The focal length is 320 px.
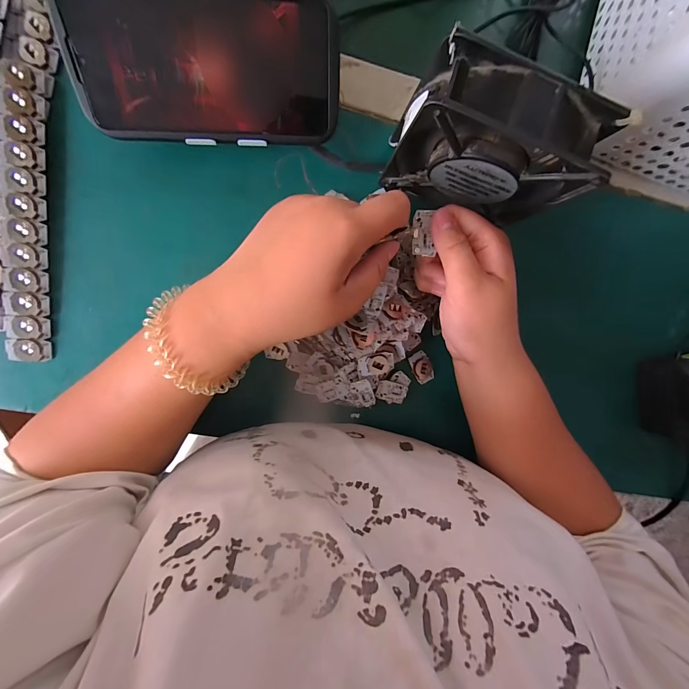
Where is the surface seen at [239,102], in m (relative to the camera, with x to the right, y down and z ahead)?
(-0.075, -0.173, 0.231)

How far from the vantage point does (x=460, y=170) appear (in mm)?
224

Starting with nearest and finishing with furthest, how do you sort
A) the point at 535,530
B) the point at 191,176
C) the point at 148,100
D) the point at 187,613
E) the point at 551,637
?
the point at 187,613 < the point at 551,637 < the point at 535,530 < the point at 148,100 < the point at 191,176

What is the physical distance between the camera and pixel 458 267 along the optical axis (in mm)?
205

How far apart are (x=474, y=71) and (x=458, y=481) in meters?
0.254

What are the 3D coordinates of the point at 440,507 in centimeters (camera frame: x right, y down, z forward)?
(6.2, 10.4, 20.6)

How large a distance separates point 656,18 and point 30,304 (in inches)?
19.78

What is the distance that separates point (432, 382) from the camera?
30.9cm

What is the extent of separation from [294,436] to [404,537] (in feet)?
0.335

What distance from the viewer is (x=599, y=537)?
9.60 inches

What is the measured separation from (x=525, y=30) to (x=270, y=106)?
0.777 feet

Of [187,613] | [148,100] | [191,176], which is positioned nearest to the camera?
[187,613]

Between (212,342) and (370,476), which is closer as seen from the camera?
(212,342)

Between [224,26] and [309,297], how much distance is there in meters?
0.191

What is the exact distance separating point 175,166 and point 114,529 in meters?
0.258

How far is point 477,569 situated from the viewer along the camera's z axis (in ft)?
0.569

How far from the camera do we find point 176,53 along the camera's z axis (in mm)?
212

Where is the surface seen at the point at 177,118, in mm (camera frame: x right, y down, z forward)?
(-119, -161, 231)

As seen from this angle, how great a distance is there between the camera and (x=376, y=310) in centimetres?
25.7

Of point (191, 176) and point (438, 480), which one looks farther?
point (191, 176)

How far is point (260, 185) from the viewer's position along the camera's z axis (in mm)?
272

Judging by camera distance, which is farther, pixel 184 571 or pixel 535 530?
pixel 535 530

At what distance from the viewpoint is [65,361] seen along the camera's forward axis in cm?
26.7
